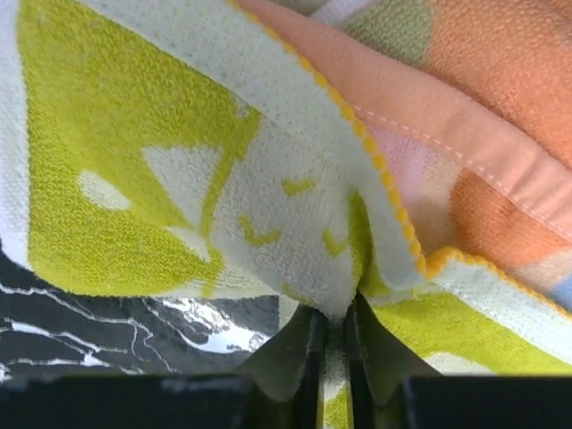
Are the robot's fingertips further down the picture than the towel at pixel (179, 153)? yes
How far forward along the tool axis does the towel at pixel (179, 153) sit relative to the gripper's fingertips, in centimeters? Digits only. 0.7
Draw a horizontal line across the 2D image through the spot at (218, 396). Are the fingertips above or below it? above
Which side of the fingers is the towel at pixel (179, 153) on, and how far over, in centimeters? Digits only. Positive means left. +3.8
